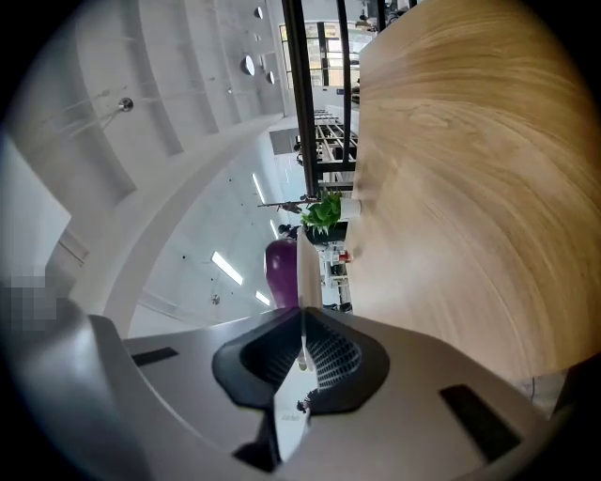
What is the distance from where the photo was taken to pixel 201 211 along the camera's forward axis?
8.130 feet

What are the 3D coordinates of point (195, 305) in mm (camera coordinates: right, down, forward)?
(-1978, 1247, 2090)

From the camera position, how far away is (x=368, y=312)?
0.476 meters

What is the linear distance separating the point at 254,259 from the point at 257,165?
3.245m

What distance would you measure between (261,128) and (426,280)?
12.098ft

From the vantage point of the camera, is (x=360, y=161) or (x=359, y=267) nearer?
(x=360, y=161)

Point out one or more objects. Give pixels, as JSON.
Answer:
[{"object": "table", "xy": [470, 188]}, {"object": "eggplant", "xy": [281, 271]}]

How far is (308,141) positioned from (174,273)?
261.4cm

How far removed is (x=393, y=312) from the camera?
0.961 ft

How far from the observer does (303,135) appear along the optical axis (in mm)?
537

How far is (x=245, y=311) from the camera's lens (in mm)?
3814

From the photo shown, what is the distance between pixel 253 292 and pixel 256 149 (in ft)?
15.367

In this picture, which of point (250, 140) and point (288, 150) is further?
point (288, 150)

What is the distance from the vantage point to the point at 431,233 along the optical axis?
0.181 m

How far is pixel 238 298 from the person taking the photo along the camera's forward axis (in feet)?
11.842

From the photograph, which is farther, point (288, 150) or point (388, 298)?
point (288, 150)

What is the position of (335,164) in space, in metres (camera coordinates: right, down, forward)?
(0.150, -0.341, 0.611)

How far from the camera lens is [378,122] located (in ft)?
0.935
